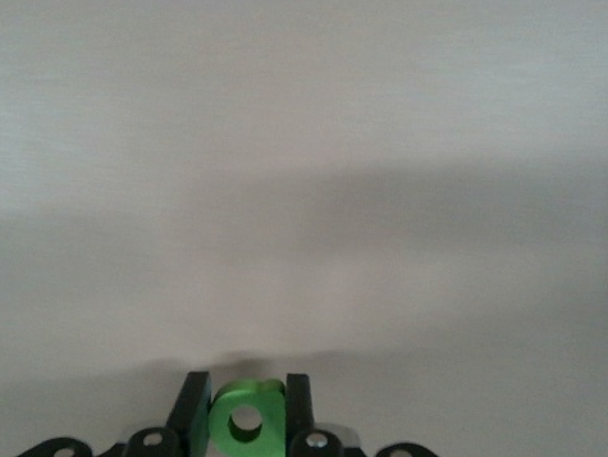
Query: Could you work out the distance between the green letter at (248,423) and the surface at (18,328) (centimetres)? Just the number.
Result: 8.6
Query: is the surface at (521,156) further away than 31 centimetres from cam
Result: No
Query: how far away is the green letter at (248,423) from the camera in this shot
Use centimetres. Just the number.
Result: 17.1
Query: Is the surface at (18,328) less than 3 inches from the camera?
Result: No
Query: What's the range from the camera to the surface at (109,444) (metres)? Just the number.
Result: 0.173
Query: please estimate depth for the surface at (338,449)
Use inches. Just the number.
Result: 4.6
